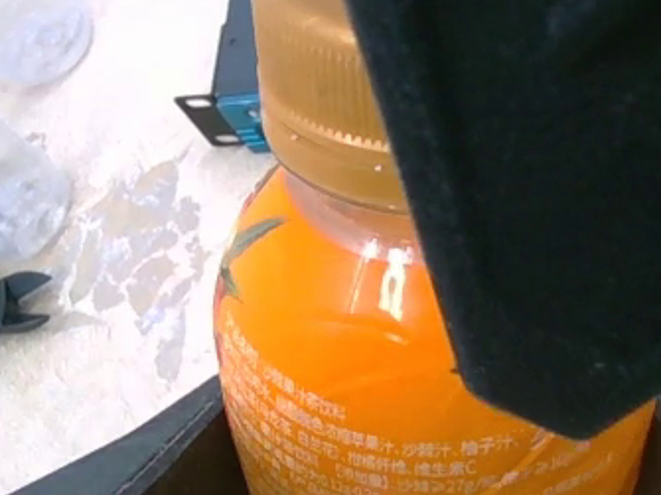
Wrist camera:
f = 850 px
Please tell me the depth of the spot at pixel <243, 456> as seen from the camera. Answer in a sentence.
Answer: Its depth is about 12.1 cm.
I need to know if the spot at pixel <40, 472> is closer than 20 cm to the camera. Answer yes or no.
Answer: no
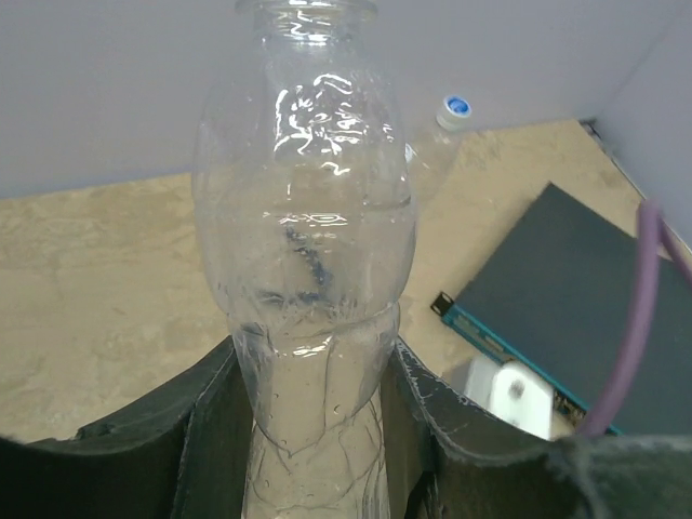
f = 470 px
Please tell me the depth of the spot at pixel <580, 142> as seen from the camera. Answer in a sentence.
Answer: Its depth is about 84.2 cm.
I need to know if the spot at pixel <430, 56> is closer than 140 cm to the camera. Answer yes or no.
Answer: yes
